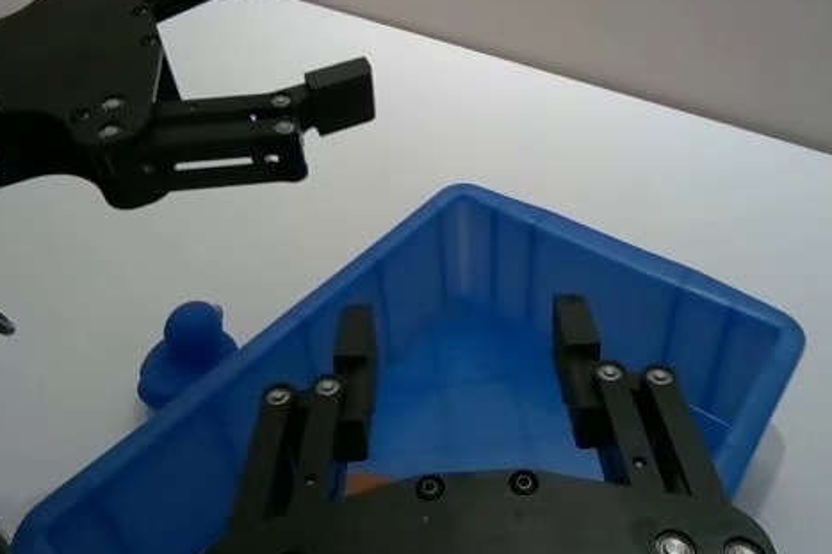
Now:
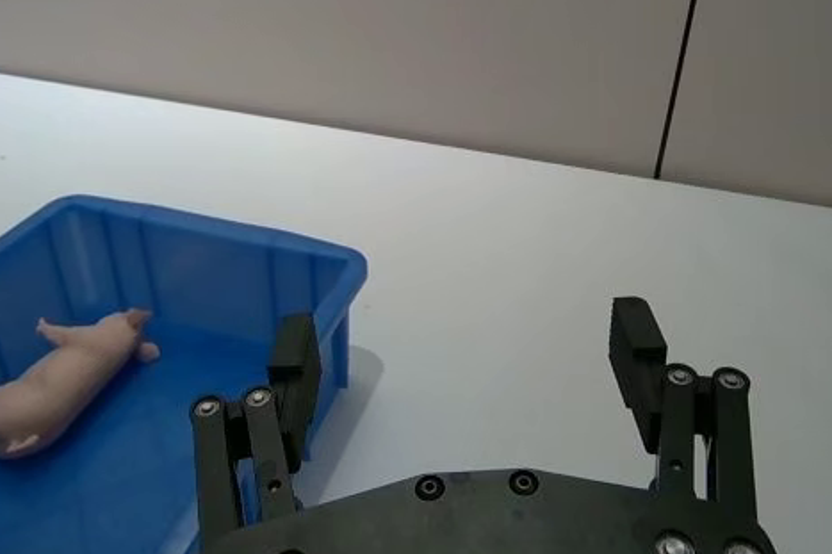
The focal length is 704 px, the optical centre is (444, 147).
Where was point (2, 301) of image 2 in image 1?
[396, 288]
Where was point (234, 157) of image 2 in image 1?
[595, 140]
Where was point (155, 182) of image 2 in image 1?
[516, 158]
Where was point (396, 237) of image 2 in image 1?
[790, 273]
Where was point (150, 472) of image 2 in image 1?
hidden
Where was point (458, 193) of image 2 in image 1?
out of view
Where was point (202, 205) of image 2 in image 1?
[564, 193]
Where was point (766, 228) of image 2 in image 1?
out of view
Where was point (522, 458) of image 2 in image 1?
out of view
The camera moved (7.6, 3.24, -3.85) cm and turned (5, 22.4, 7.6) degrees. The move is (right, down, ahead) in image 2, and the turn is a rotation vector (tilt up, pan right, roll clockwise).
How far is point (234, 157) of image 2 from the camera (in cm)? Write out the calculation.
Match in image 1: (595, 140)
Lens distortion: small
Without the rotation = (595, 140) rotated by (-5, -22.4, -7.6) degrees = (319, 201)
Parallax in x = 319 - 234 = 85 px
Pixels from centre = 319 - 444 = -125 px
Depth = (focal length * move right - pixels from centre * move ahead) / parallax = (704 * 7.6 - (-125) * (-3.85)) / 85 = (5350.4 - 481.25) / 85 = 4869.15 / 85 = 57.3 cm
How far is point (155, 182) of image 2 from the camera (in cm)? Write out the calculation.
Match in image 1: (516, 158)
Lens distortion: small
Without the rotation = (516, 158) rotated by (-5, -22.4, -7.6) degrees = (240, 231)
Parallax in x = 240 - 155 = 85 px
Pixels from centre = 240 - 444 = -204 px
Depth = (focal length * move right - pixels from centre * move ahead) / parallax = (704 * 7.6 - (-204) * (-3.85)) / 85 = (5350.4 - 785.4) / 85 = 4565 / 85 = 53.7 cm
